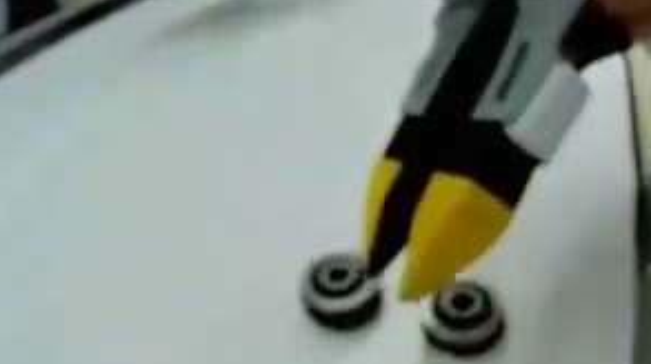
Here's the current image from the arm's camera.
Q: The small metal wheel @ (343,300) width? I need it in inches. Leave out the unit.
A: 1.6
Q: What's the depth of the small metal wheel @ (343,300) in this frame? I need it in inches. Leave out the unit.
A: 9.2
